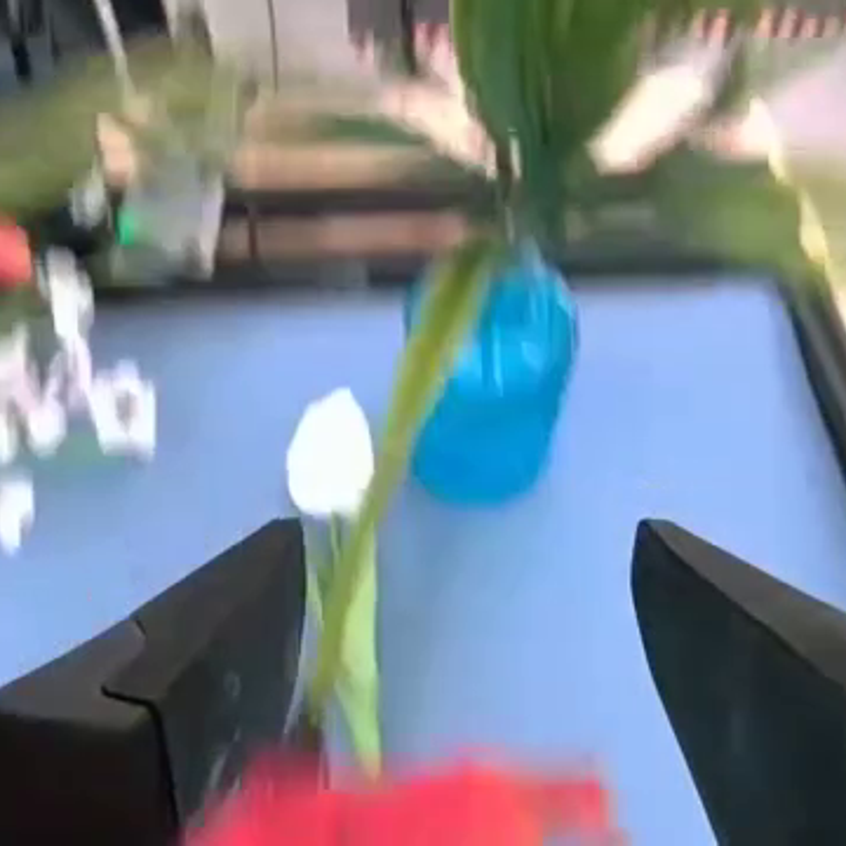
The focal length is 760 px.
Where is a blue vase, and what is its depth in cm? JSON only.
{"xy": [489, 431], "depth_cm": 28.4}
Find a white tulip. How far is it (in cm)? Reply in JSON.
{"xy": [332, 435], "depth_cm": 31.3}
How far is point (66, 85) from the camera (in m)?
0.32
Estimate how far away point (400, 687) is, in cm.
27.8
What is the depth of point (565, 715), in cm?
27.1
